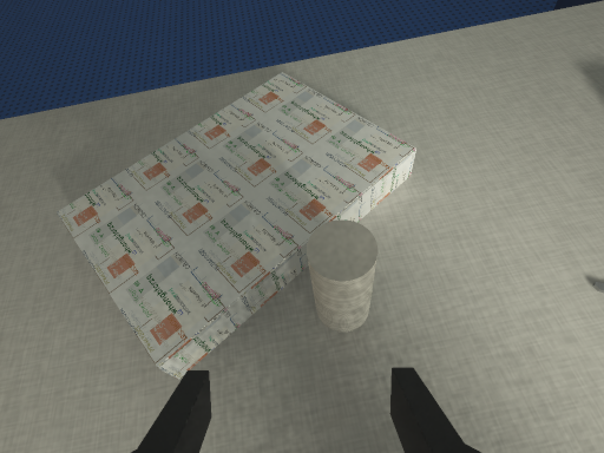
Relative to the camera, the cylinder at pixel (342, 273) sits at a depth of 182 mm.
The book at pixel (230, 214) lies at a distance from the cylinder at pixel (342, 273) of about 120 mm.
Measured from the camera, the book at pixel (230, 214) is 271 mm away.
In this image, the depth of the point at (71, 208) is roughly 290 mm.
